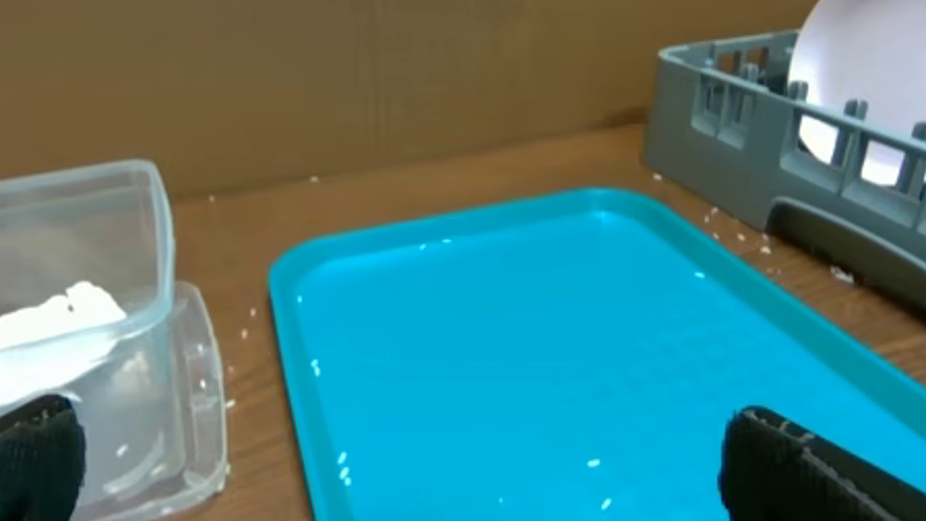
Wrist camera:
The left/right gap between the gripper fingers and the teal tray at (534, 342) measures 8 cm to the right.
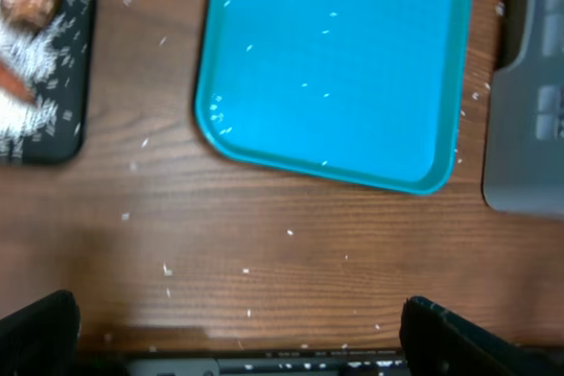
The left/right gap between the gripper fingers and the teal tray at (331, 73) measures 9 cm to the right.
